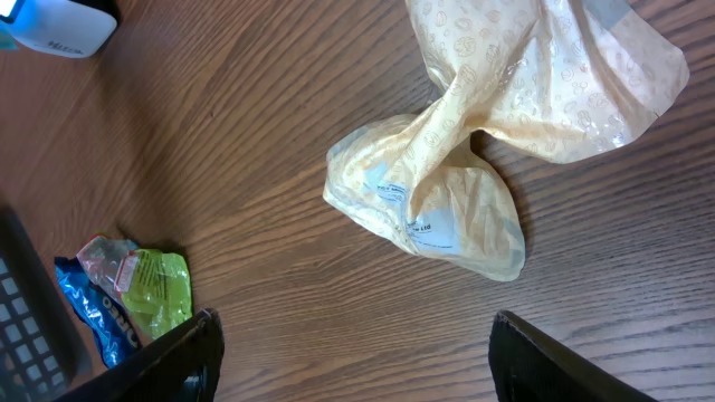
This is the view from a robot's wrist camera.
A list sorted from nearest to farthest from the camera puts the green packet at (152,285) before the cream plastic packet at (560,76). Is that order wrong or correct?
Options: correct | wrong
wrong
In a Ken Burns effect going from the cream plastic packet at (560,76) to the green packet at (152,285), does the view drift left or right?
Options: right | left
left
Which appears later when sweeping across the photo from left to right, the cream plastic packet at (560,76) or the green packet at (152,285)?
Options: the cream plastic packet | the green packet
the cream plastic packet
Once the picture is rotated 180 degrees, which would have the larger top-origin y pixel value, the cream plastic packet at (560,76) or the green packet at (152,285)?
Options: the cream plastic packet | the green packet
the cream plastic packet
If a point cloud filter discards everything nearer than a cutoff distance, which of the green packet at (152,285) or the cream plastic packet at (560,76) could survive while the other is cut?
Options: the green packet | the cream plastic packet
the green packet
